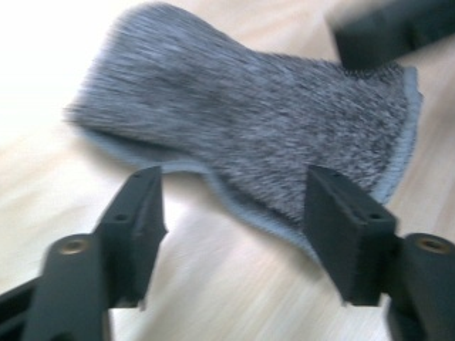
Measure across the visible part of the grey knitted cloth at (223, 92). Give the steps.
Real span ≈ 12.4 cm
Opposite edges: (113, 37), (399, 180)
Apparent span = sqrt((399 - 113)^2 + (180 - 37)^2) = 320 px
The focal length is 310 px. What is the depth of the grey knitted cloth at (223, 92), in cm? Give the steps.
Distance from the camera = focal length * real span / apparent span = 310 * 12.4 / 320 = 12.0 cm
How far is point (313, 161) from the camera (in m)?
0.109
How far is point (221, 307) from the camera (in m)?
0.126
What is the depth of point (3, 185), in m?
0.139
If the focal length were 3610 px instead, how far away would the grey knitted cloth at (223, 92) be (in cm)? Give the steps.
Distance from the camera = focal length * real span / apparent span = 3610 * 12.4 / 320 = 139.9 cm
